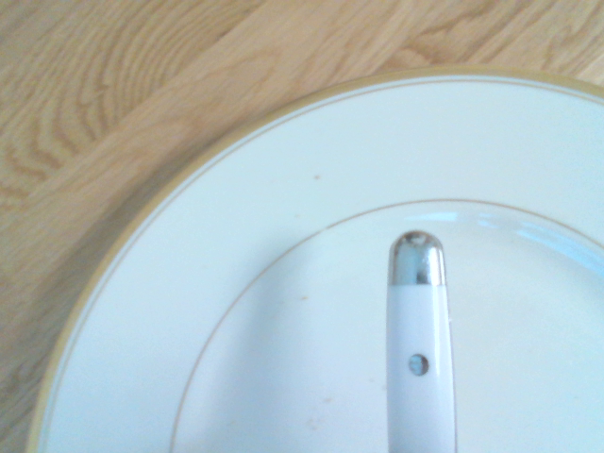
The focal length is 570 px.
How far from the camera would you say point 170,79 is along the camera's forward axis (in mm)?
231

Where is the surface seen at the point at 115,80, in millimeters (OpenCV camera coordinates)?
(-76, -57, 233)

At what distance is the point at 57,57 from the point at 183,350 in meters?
0.13

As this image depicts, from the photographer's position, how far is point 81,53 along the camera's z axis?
23.6 centimetres

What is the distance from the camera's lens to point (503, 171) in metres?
0.20

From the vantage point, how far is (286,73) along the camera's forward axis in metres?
0.23

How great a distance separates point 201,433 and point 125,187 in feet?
0.32

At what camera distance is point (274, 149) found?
199mm

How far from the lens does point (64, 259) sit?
0.22 metres

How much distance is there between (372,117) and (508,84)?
0.05m

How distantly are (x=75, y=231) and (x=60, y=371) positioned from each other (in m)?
0.06

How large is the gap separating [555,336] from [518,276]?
2.2 cm

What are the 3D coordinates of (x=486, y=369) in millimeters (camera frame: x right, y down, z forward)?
(61, 50, 193)

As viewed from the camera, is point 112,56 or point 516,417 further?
point 112,56

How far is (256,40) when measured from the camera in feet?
0.75

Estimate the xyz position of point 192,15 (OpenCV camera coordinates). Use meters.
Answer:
(-0.045, -0.084, 0.234)

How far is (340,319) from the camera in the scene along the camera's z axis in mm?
201

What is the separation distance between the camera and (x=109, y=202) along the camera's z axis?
223 millimetres

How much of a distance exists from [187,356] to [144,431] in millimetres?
27

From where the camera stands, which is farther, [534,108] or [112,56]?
[112,56]
